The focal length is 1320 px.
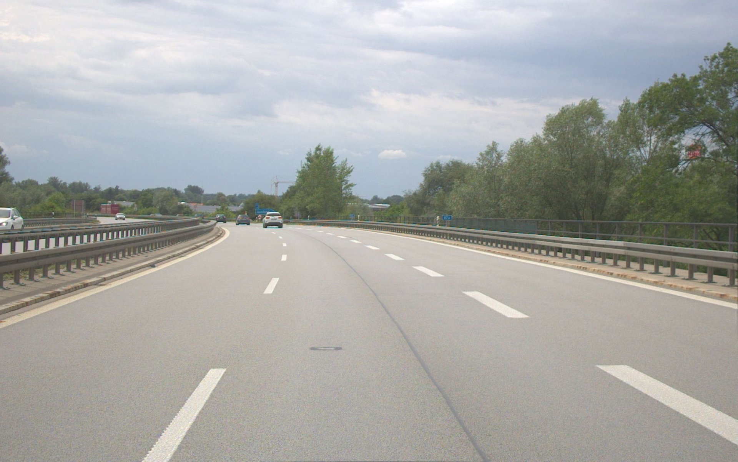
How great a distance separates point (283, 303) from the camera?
21293mm

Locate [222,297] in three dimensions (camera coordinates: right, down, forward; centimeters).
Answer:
(-247, 122, 2257)

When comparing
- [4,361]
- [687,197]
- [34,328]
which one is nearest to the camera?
[4,361]

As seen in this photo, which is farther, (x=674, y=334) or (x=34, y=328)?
(x=34, y=328)

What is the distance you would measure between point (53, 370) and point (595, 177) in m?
69.7

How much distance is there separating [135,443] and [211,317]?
10.1 meters

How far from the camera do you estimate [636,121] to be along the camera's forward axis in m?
76.1

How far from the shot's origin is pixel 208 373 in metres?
12.2

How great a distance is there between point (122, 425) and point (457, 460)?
262 centimetres

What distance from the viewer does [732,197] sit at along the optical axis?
62580 mm

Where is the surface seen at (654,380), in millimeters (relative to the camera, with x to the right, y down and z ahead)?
(2510, 1338, 11501)

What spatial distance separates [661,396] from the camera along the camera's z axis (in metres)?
10.4

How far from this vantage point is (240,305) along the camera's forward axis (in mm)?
20489

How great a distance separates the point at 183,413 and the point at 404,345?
5323 mm

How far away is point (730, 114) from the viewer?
6514 centimetres

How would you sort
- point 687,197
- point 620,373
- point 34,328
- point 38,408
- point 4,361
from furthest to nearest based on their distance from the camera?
1. point 687,197
2. point 34,328
3. point 4,361
4. point 620,373
5. point 38,408

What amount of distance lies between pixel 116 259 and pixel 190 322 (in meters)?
17.9

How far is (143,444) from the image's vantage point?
27.6 ft

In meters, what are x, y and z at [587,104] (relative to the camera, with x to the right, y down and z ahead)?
(13.28, -7.27, 79.30)

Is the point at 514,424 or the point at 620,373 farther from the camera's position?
the point at 620,373

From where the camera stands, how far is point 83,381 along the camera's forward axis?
38.2ft

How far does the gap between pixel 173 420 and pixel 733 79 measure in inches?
2356

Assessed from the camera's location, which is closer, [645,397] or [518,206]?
[645,397]
